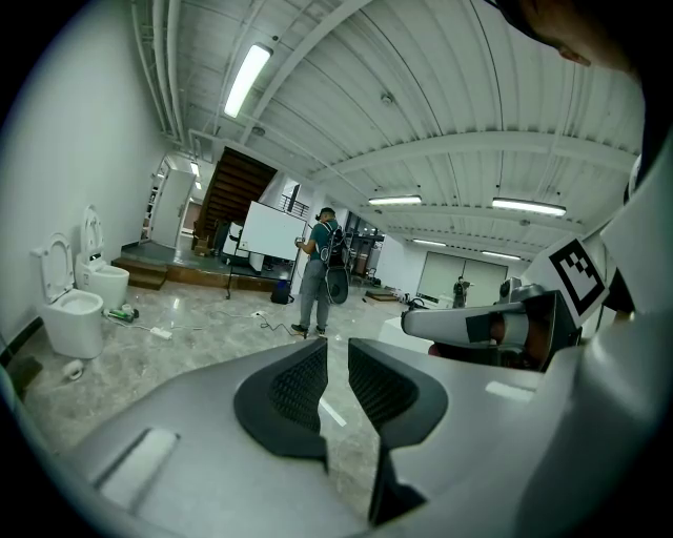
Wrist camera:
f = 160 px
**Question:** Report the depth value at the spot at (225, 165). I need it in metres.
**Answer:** About 2.68 metres.

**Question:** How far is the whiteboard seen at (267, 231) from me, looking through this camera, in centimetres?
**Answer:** The whiteboard seen at (267, 231) sits about 263 centimetres away.

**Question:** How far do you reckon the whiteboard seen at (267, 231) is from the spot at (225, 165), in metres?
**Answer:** My estimate is 2.01 metres.

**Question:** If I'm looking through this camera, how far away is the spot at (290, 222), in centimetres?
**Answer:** Roughly 287 centimetres from the viewpoint.

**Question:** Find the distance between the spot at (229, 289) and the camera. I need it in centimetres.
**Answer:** About 252 centimetres from the camera.

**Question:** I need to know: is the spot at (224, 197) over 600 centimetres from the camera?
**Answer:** no

